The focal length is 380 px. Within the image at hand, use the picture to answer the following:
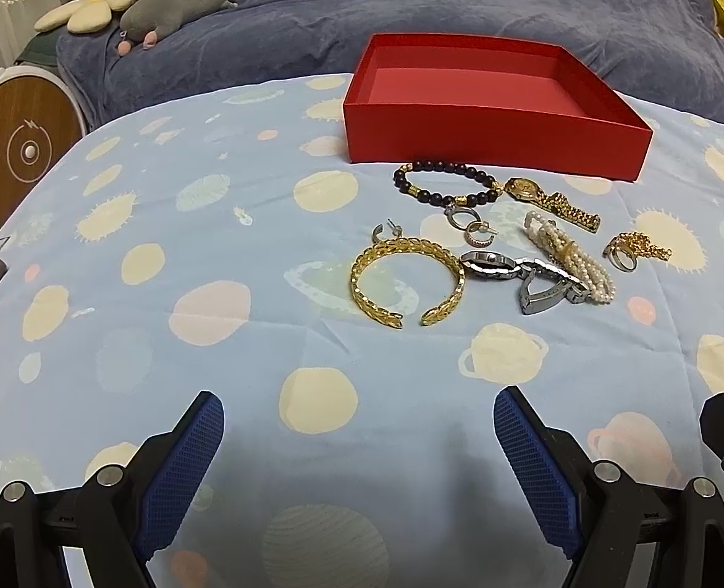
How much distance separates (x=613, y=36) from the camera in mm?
660

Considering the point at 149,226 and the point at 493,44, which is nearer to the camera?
the point at 149,226

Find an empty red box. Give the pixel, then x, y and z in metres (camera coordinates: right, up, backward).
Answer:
(495, 139), at (0.096, 0.112, -0.250)

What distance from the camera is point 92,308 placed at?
0.688 feet

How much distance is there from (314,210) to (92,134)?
46.0cm

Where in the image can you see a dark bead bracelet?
[446, 182]

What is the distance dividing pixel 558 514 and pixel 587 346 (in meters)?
0.125

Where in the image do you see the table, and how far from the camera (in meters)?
(173, 262), 0.229 meters

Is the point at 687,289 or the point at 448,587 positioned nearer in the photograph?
the point at 448,587

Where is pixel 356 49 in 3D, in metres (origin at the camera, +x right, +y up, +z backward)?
(-0.012, 0.571, -0.763)

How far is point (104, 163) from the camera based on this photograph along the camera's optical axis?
1.153ft

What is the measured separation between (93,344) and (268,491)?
0.145m

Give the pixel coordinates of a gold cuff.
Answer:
(406, 279)

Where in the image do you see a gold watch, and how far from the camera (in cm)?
(551, 201), 23.0 cm

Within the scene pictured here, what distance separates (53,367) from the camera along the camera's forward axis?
0.181 meters

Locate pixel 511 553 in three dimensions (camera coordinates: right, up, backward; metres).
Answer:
(0.057, -0.098, -0.112)

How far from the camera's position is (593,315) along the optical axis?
0.177 m

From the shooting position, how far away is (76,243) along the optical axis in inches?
10.20

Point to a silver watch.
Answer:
[526, 277]

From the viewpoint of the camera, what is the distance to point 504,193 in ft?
0.813

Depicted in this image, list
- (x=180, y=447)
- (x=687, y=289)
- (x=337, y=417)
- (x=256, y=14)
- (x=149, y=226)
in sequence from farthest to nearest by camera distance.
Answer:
(x=256, y=14) > (x=149, y=226) > (x=687, y=289) > (x=337, y=417) > (x=180, y=447)

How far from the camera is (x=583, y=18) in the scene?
722 millimetres

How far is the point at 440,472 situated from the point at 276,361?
0.090 metres
